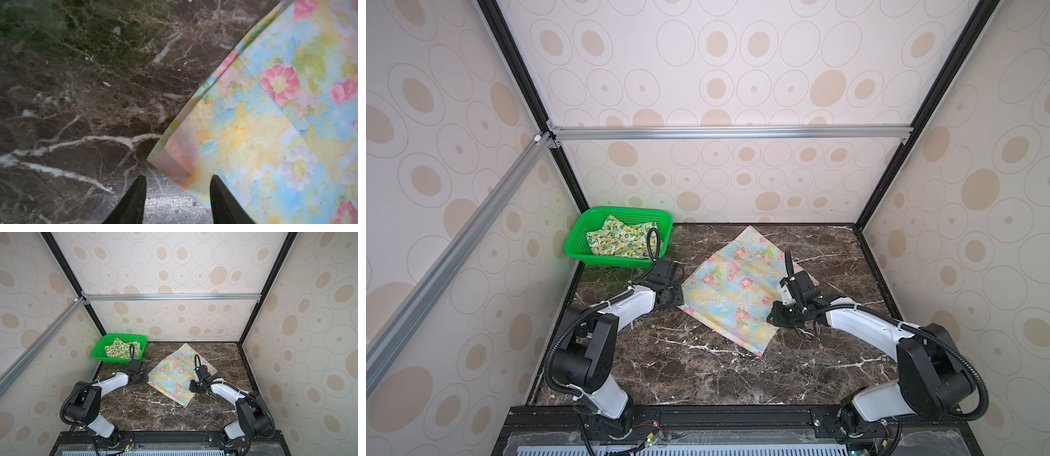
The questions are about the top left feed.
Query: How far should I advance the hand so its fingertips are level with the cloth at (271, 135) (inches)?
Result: 2.0 inches.
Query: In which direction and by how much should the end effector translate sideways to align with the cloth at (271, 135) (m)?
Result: Right 0.104 meters.
